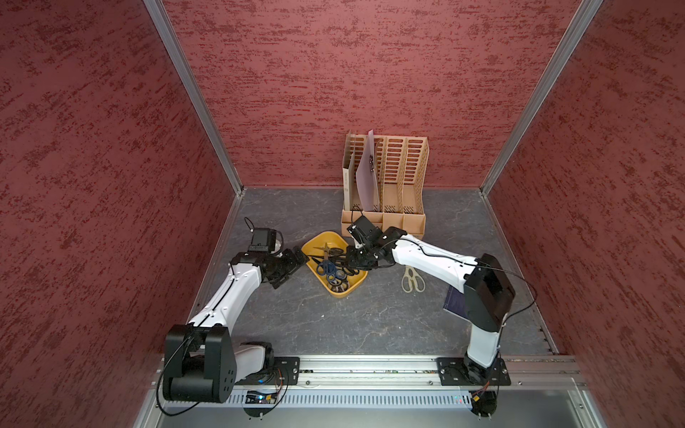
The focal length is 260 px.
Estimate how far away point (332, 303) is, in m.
0.889
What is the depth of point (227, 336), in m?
0.424
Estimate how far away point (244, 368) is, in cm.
55.4
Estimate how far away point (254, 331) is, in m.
0.831
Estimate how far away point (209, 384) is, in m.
0.410
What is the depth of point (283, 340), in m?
0.812
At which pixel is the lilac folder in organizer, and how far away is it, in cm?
(369, 197), 109.9 cm
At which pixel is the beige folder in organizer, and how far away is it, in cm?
(347, 197), 96.3 cm
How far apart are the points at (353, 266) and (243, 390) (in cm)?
46.2
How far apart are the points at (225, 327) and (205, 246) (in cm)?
66.9
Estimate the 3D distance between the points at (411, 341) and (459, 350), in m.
0.146
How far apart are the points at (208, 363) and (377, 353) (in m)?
0.535
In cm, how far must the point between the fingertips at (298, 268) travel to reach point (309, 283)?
9.6
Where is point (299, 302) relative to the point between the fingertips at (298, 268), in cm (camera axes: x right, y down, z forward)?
-0.2, 12.1, 2.1
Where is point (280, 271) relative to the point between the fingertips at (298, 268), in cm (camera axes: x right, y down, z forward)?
-2.5, -2.0, -12.7
